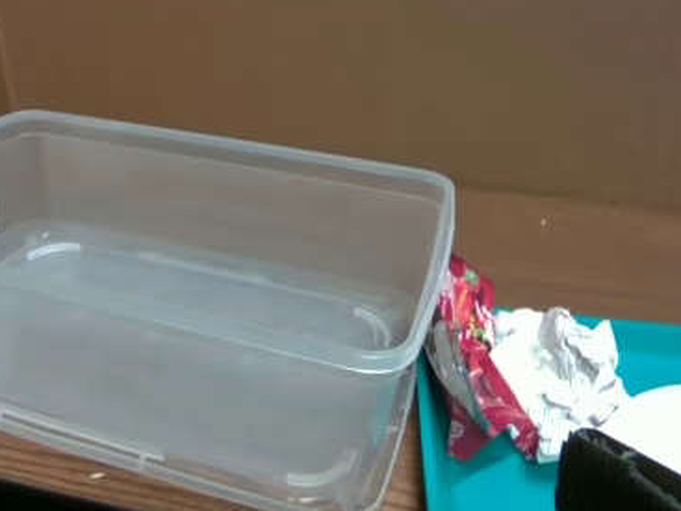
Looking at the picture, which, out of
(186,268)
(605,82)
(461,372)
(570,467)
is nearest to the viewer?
(570,467)

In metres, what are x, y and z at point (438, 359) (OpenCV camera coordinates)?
(0.053, 0.057, 0.343)

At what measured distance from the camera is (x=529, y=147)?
602 mm

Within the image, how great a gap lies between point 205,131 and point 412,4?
247mm

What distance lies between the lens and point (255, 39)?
581 mm

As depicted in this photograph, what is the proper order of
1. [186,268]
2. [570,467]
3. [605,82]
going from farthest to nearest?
1. [605,82]
2. [186,268]
3. [570,467]

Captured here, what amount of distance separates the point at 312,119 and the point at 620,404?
1.282 ft

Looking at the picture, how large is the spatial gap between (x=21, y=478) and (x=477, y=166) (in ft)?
1.595

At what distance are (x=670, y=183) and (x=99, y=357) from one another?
0.545 m

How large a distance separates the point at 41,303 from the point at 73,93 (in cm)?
43.2

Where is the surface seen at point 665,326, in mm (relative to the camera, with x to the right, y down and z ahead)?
(205, 44, 407)

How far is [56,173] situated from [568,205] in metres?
0.459

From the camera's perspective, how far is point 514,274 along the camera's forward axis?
1.571 ft

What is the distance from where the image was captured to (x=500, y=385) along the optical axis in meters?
0.333

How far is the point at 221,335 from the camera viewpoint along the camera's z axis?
0.852ft

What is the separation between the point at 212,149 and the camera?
417mm

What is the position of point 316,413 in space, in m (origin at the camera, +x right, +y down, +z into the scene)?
(-0.012, 0.074, 0.285)

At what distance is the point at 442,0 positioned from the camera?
544mm

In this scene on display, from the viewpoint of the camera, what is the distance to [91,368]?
30.2cm

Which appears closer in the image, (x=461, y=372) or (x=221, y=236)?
(x=461, y=372)

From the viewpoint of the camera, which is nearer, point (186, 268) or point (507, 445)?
point (507, 445)

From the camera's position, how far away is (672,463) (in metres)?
0.321
